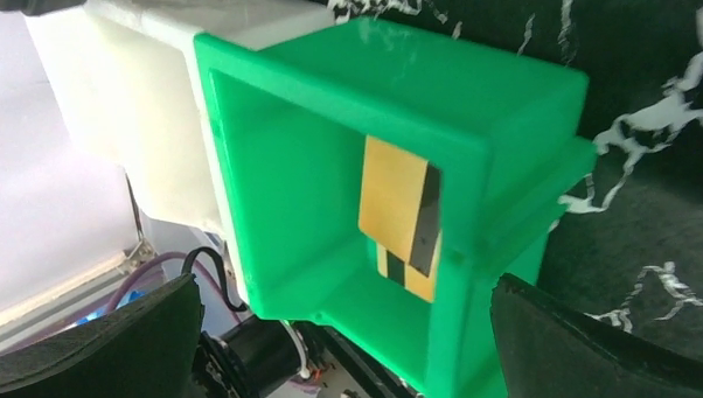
Operator: I need to know which of the spot at pixel x=377, y=236 and the spot at pixel x=346, y=109 is farther from the camera. Format: JSON
Robot: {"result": "spot at pixel x=377, y=236"}
Operator: Estimate the distance between the camera and the cards @ x=399, y=204. [inches] Roughly is fine. Format: JSON
Robot: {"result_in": 9}
Operator: Is it the case that the spot at pixel x=291, y=138 lies farther from the camera than the spot at pixel x=138, y=67? Format: JSON
Robot: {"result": false}
Operator: Could you tell me how far apart the spot at pixel x=112, y=234 and the cards @ x=399, y=204 really are in inches? Roughly is fine. Format: JSON
Robot: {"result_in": 22}
Operator: So how far away from us is the spot at pixel x=418, y=306 in this picture in inches? Roughly is fine. Format: JSON
Robot: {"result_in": 10}
Operator: I'm wondering how far the spot at pixel x=377, y=236 is from the spot at pixel x=138, y=67. [inches] Roughly is fine. Format: JSON
Robot: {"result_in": 7}
Operator: i need the depth for the spot at pixel x=470, y=238
[inches] Roughly is fine. Format: JSON
Robot: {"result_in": 5}
